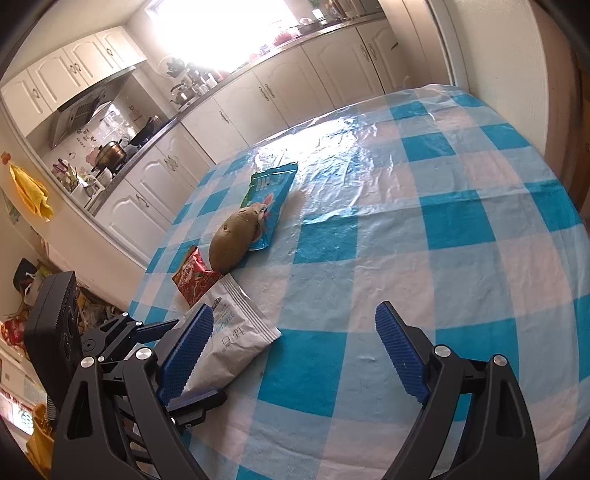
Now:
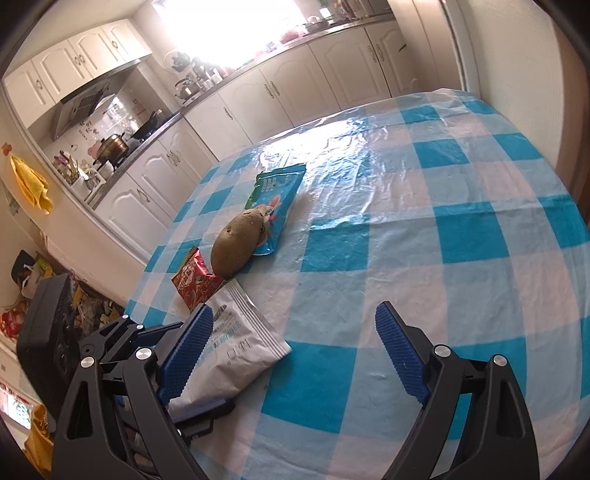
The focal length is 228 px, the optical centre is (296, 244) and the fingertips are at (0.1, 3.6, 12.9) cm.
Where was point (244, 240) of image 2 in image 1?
[240, 236]
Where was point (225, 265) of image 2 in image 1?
[222, 261]
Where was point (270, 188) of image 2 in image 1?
[264, 187]
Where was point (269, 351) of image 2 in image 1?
[260, 337]
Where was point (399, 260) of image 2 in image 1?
[386, 249]
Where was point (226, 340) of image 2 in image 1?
[221, 329]
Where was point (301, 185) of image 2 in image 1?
[293, 183]
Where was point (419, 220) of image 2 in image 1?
[406, 210]
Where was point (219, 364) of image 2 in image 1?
[215, 352]
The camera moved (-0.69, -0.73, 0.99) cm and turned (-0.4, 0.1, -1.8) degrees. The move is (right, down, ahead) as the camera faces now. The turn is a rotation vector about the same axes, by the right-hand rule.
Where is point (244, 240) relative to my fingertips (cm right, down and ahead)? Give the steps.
In image 1: (240, 236)
Lens distortion: small
With the camera's turn undone = (240, 236) rotated by (0.4, -0.1, 1.8) degrees = (240, 233)
Parallax in y = 233 - 240 = -7 px, too small to triangulate
Depth by eye ~ 21.6 cm
Right of the camera = (x - centre x) * depth / focal length = (244 - 296) * 21.6 / 228 = -4.9 cm
Down from the camera = (y - centre y) * depth / focal length = (240 - 244) * 21.6 / 228 = -0.4 cm
Offset = (right, down, depth) - fingertips = (-4.9, -0.4, 21.6) - (0.1, 3.6, 12.9) = (-5.0, -4.0, 8.7) cm
Would the fingertips close on that exact spot? no
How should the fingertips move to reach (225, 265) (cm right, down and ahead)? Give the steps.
In image 1: (222, 261)
Lens distortion: small
With the camera's turn undone = (222, 261) rotated by (0.4, -0.1, 1.8) degrees = (221, 257)
Parallax in y = 257 - 265 = -8 px, too small to triangulate
Depth by eye ~ 21.3 cm
Right of the camera ~ -6.9 cm
Down from the camera ~ 2.0 cm
Offset = (right, down, depth) - fingertips = (-6.9, 2.0, 21.3) - (0.1, 3.6, 12.9) = (-7.0, -1.6, 8.4) cm
Would the fingertips close on that exact spot? no
